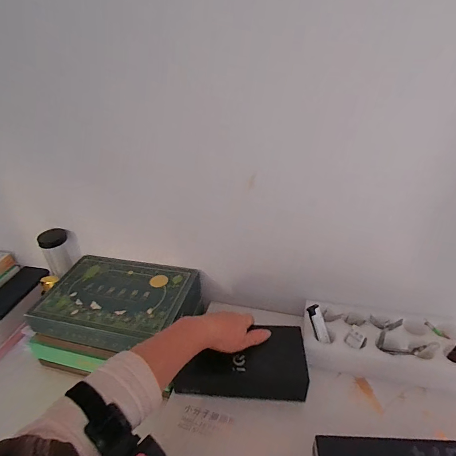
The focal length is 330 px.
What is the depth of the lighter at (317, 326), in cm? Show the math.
Endpoints: (312, 304), (324, 343)
True size ≈ 6.0 cm
Size in pixels = √((324 − 312)² + (343 − 304)²) = 41 px
Distance from the camera = focal length × true size / size in pixels = 330 × 6.0 / 41 = 48.3 cm
